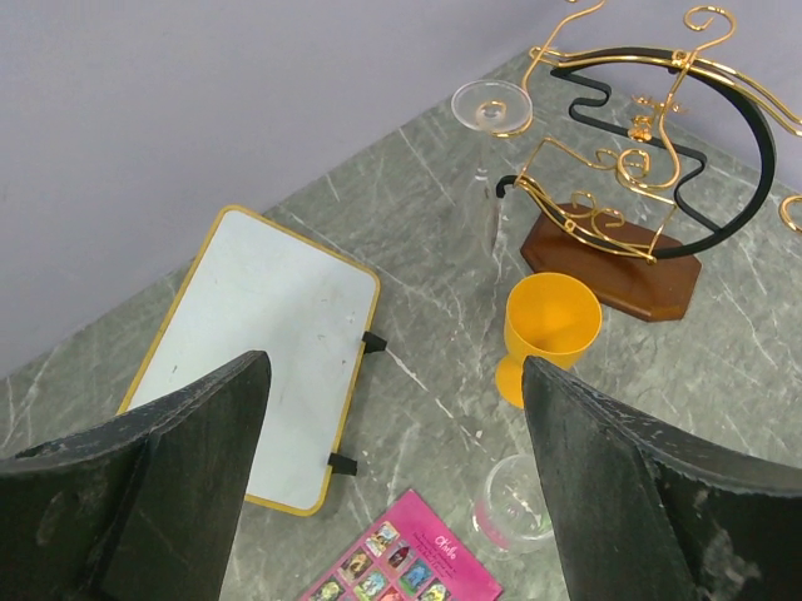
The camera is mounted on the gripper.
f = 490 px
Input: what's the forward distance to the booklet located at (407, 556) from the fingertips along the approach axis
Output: 1.5 inches.
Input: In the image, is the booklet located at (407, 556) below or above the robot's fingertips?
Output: Below.
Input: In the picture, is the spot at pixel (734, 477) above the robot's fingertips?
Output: No.
